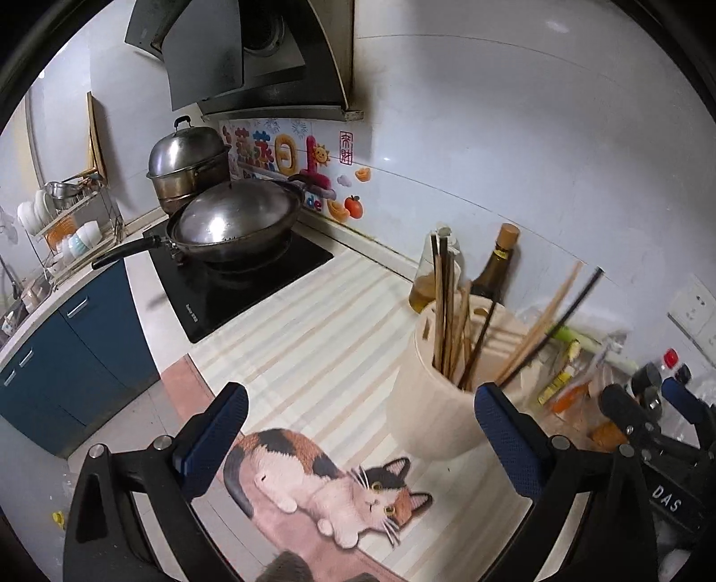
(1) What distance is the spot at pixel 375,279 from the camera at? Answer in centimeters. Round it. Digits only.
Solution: 63
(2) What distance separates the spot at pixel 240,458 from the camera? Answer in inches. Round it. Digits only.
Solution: 13
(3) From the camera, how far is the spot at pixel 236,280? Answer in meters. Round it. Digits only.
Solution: 0.60
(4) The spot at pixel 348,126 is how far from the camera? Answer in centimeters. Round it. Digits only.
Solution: 52
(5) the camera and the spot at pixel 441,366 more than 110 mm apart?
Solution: yes
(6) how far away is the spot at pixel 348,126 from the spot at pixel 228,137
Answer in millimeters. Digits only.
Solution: 702
